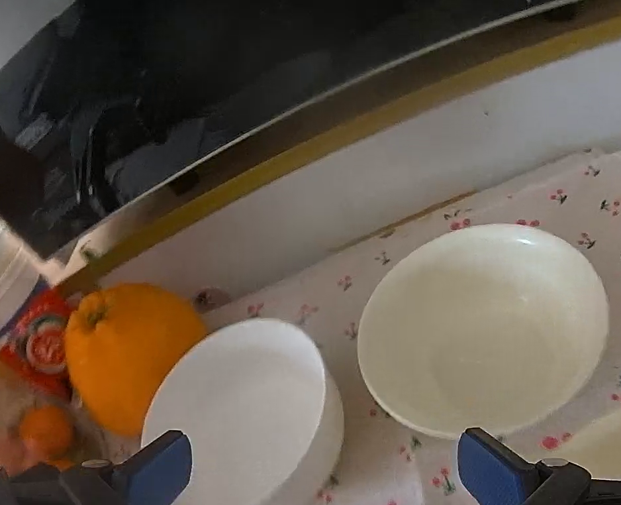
* **the point at (480,338) depth value:** 24.2 cm
* **distance from camera to the point at (544,261):** 21.4 cm
* **the point at (132,156) distance from lens:** 26.0 cm
* **larger camera distance the point at (561,222) or the point at (324,419):** The point at (561,222)
* **lens-to-point at (274,146) distance:** 32.6 cm
* **sensor-to-point at (63,431) distance:** 28.0 cm
* **the point at (132,156) / the point at (480,338) distance:** 21.2 cm
